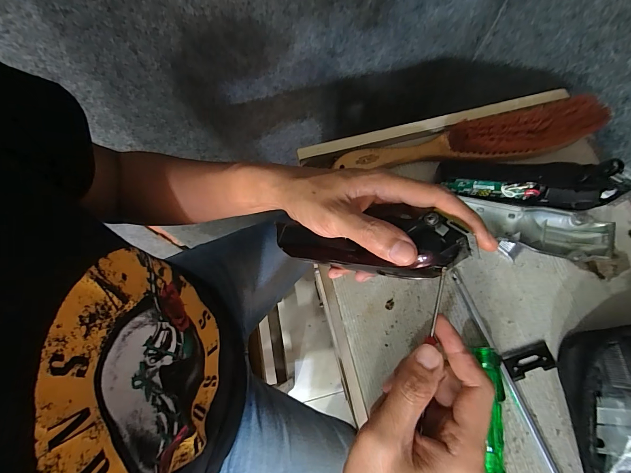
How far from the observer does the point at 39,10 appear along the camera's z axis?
34.9cm

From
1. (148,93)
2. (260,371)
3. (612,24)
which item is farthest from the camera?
(260,371)

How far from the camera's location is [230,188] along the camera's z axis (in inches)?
12.26

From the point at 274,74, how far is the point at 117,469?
1.707 feet

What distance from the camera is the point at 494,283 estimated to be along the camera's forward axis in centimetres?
29.2

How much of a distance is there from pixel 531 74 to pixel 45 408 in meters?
0.600

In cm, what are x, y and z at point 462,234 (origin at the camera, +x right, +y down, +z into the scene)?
(10.0, -0.2, 21.4)

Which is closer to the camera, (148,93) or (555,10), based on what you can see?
(555,10)

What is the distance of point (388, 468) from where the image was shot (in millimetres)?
188

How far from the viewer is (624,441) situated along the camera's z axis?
226 mm

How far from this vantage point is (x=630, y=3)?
11.70 inches

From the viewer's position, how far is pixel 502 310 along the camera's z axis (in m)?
0.285

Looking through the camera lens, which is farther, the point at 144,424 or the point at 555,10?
the point at 555,10

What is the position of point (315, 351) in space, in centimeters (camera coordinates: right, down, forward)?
(0.0, 42.1, 115.0)

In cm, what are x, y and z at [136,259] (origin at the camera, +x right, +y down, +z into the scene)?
(-16.4, 2.2, 29.0)

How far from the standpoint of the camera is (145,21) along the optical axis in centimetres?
39.0

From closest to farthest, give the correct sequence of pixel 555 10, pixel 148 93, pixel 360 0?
pixel 555 10 < pixel 360 0 < pixel 148 93

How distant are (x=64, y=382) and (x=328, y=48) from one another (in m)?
0.515

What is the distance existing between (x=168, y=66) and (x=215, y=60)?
0.065 meters

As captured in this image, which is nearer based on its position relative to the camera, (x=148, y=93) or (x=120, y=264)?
(x=120, y=264)

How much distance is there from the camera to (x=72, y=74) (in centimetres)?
42.5

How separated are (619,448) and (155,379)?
37.8 cm
